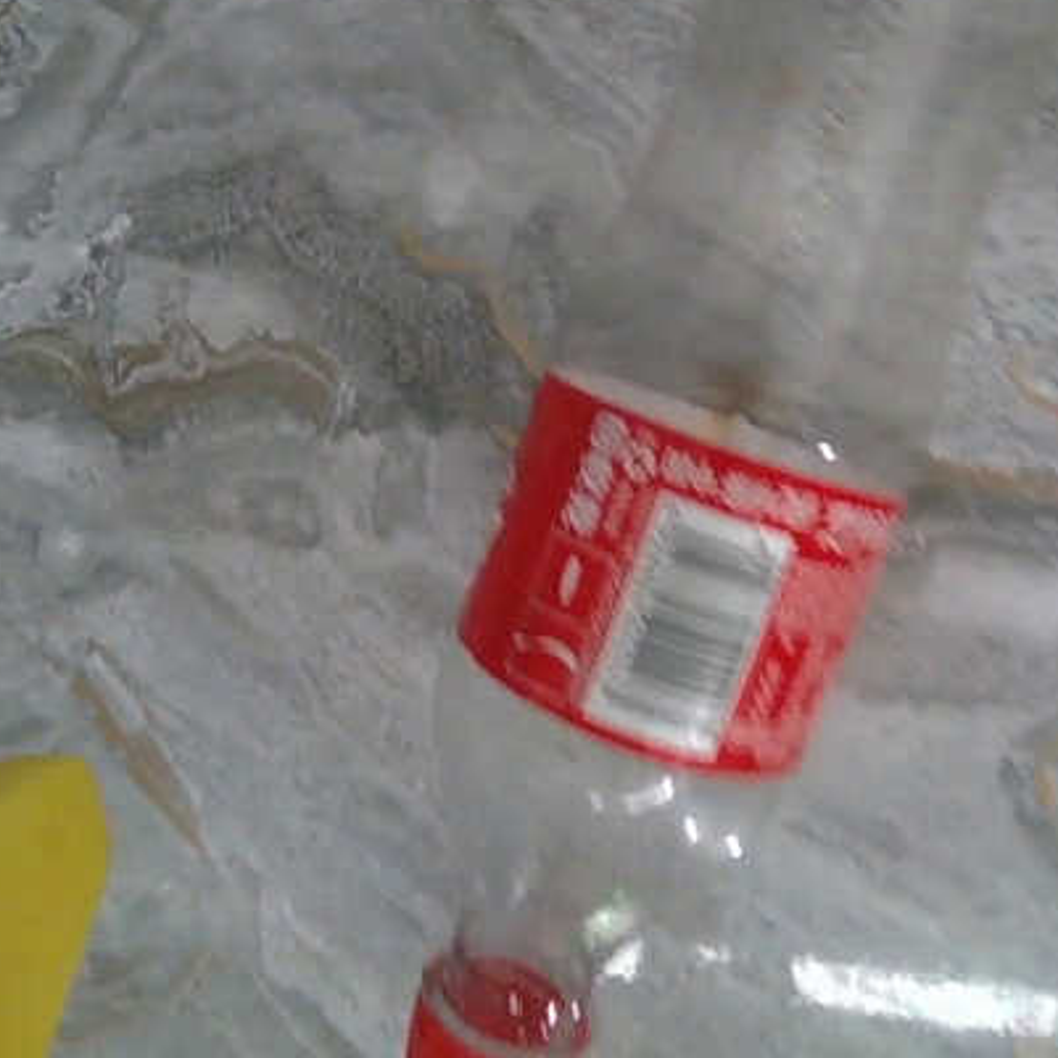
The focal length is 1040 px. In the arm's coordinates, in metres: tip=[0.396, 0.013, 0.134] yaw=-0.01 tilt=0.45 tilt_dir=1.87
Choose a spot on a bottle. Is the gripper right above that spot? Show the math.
Bottle: pixel (584, 769)
Spot straight below the gripper: (652, 670)
Gap right in the picture ≈ -0.012 m
Gap up in the picture ≈ -0.018 m
Picture right, in the arm's axes = (cos(yaw), sin(yaw)) = (cos(-0.01), sin(-0.01)) = (1.000, -0.010)
Picture up, in the arm's axes = (-sin(yaw), cos(yaw)) = (0.010, 1.000)
Move = gap right * picture right + gap up * picture up = -0.012 * (1.000, -0.010) + (-0.018) * (0.010, 1.000) = (-0.012, -0.018) m
Goal = tip + move = (0.396, 0.013) + (-0.012, -0.018) = (0.384, -0.005) m
Distance to move = sqrt((-0.012)^2 + (-0.018)^2) = 0.022 m
Lined up (within 0.02 m)? 0.022 >= 0.02, so no
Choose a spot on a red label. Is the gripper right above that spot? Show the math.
Red label: pixel (671, 589)
Spot straight below the gripper: (652, 670)
Gap right in the picture ≈ 0.003 m
Gap up in the picture ≈ 0.012 m
Picture right, in the arm's axes = (cos(yaw), sin(yaw)) = (cos(-0.01), sin(-0.01)) = (1.000, -0.010)
Picture up, in the arm's axes = (-sin(yaw), cos(yaw)) = (0.010, 1.000)
Move = gap right * picture right + gap up * picture up = 0.003 * (1.000, -0.010) + 0.012 * (0.010, 1.000) = (0.003, 0.012) m
Goal = tip + move = (0.396, 0.013) + (0.003, 0.012) = (0.399, 0.025) m
Distance to move = sqrt(0.003^2 + 0.012^2) = 0.012 m
Lined up (within 0.02 m)? 0.012 < 0.02, so yes
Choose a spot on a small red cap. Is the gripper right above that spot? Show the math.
Small red cap: pixel (507, 1003)
Spot straight below the gripper: (652, 670)
Gap right in the picture ≈ -0.027 m
Gap up in the picture ≈ -0.065 m
Picture right, in the arm's axes = (cos(yaw), sin(yaw)) = (cos(-0.01), sin(-0.01)) = (1.000, -0.010)
Picture up, in the arm's axes = (-sin(yaw), cos(yaw)) = (0.010, 1.000)
Move = gap right * picture right + gap up * picture up = -0.027 * (1.000, -0.010) + (-0.065) * (0.010, 1.000) = (-0.028, -0.065) m
Goal = tip + move = (0.396, 0.013) + (-0.028, -0.065) = (0.368, -0.052) m
Distance to move = sqrt((-0.028)^2 + (-0.065)^2) = 0.071 m
Lined up (within 0.02 m)? 0.071 >= 0.02, so no
